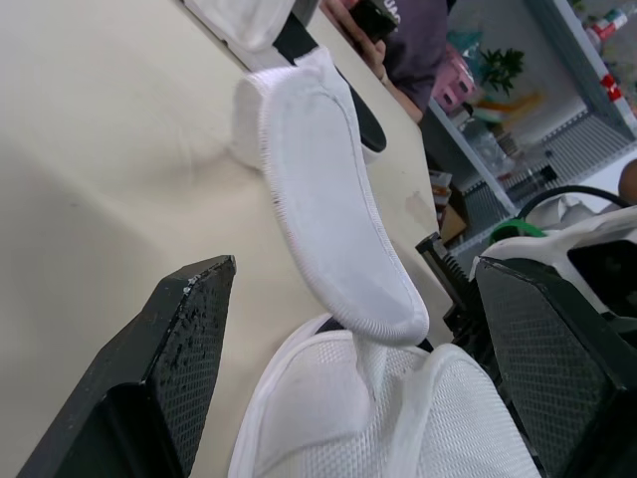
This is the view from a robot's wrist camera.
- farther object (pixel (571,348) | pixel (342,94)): pixel (342,94)
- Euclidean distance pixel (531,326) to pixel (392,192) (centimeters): 28.4
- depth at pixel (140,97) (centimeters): 16.9
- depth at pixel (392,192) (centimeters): 35.3
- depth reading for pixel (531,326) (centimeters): 7.6
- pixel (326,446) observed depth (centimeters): 10.2
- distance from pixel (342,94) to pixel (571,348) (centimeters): 10.5
